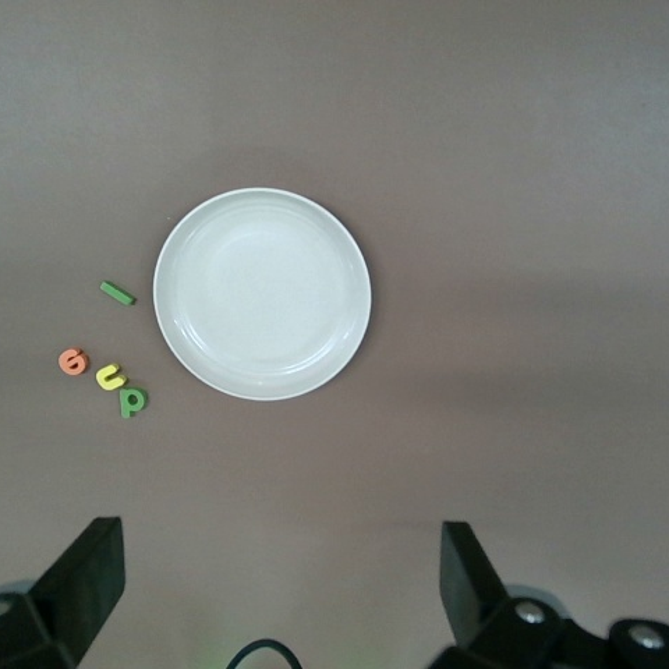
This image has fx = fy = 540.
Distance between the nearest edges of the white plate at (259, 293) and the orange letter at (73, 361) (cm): 9
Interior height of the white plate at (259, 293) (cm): 2
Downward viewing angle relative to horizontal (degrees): 73
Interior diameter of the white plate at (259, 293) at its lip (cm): 19
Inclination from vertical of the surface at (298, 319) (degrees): 89
